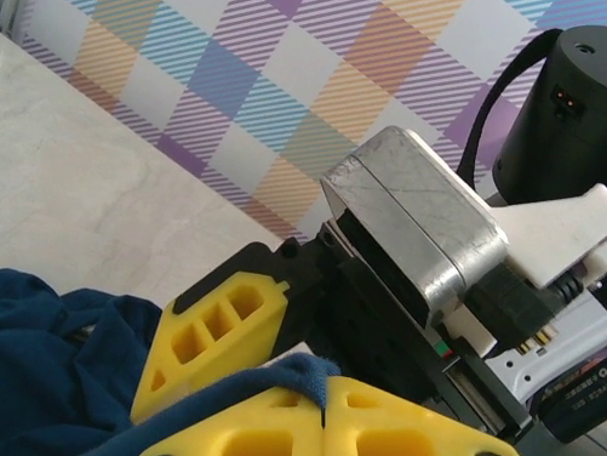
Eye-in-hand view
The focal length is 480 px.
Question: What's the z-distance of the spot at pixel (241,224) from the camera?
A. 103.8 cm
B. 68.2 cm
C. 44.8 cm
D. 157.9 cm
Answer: B. 68.2 cm

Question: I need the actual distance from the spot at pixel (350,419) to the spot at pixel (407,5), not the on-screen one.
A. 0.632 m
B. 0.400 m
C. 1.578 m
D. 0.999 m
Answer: A. 0.632 m

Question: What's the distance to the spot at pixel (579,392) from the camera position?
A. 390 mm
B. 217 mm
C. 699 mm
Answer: C. 699 mm

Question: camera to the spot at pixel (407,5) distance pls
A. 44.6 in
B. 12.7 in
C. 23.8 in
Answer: C. 23.8 in

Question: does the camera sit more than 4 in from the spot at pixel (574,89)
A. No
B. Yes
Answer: B. Yes

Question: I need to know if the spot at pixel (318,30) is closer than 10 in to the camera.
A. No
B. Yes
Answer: A. No

